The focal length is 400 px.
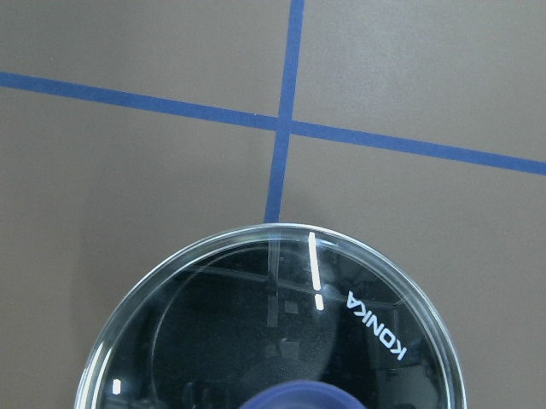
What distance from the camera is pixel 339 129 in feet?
0.932

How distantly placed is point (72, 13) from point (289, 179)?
188mm

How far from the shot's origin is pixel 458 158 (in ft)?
0.958

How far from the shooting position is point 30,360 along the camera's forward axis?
0.810ft

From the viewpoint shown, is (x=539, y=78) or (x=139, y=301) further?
(x=539, y=78)

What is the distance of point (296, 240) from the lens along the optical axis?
21.7 centimetres

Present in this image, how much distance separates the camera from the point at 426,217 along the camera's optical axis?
28.5cm

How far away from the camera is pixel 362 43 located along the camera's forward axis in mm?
292

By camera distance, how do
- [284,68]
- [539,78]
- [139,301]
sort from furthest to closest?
[539,78] > [284,68] > [139,301]

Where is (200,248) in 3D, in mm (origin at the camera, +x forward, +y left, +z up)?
(209, 39, -22)

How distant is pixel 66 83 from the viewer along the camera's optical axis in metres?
0.266

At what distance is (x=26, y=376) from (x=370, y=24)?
1.100ft

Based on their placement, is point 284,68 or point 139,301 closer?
point 139,301

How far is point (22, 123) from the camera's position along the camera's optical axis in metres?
0.260

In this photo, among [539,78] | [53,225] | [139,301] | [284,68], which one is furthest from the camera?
[539,78]

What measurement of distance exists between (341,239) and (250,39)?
16.2 centimetres

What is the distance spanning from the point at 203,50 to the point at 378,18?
132mm

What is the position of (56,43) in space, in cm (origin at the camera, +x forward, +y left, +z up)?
(26.7, 14.7, 11.1)

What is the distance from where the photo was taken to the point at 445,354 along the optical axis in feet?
0.689

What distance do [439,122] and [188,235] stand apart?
0.655 feet

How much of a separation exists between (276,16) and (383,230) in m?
0.172

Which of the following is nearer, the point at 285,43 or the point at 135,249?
the point at 135,249

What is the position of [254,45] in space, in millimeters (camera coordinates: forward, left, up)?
(283, 13, 115)
